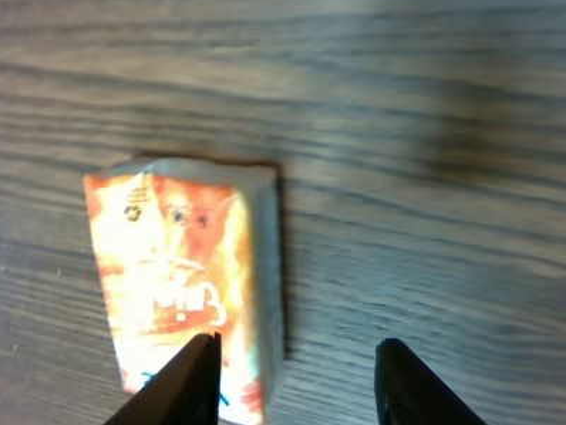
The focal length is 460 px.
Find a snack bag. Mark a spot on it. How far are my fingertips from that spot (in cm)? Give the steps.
Where the fingertips would meet: at (300, 360), depth ≈ 9.5 cm
Snack bag: at (184, 212), depth ≈ 12.4 cm
Ahead = object depth - fingertip depth = 12.4 - 9.5 = 2.9 cm
Right of the fingertips ≈ -3.1 cm
Down from the fingertips ≈ -2.9 cm
Straight-line distance = sqrt(ahead^2 + right^2 + down^2) = sqrt(2.9^2 + (-3.1)^2 + (-2.9)^2) = 5.1 cm
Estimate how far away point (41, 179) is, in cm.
16.2
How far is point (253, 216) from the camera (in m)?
0.125
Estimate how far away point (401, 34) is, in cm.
11.7
